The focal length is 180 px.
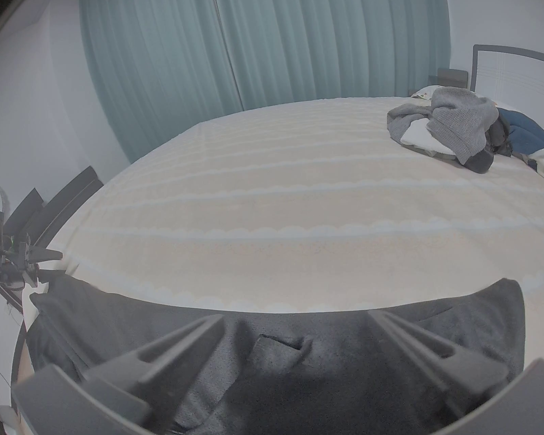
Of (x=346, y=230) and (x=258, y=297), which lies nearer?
(x=258, y=297)

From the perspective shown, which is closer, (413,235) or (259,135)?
(413,235)

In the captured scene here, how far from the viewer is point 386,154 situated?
243 millimetres

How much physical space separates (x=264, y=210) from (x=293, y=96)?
1.398 m

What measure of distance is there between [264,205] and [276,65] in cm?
143.1

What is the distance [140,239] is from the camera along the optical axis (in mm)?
225

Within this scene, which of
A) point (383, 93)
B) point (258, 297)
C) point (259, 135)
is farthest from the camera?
point (383, 93)

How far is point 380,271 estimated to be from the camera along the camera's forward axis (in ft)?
0.372

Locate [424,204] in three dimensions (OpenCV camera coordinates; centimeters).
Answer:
(16.3, -1.6, 14.8)

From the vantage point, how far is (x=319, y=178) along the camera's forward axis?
0.227 m

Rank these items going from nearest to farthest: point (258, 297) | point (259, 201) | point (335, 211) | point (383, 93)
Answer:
point (258, 297) < point (335, 211) < point (259, 201) < point (383, 93)

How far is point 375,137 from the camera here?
30.3 cm

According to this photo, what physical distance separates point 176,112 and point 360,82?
5.438 feet

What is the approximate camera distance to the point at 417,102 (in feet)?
2.033

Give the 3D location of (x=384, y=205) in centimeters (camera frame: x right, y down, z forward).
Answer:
(11.7, -1.4, 16.2)

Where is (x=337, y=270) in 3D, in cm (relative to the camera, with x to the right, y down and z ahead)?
(4.9, 4.0, 12.5)

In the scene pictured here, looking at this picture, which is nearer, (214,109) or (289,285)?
(289,285)

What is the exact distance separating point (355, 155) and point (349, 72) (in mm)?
1305

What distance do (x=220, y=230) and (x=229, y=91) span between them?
1562 millimetres

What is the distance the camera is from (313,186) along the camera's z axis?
21.4 centimetres

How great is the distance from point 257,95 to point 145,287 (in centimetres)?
153.6

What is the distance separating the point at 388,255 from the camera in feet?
0.396

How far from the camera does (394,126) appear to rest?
294 millimetres
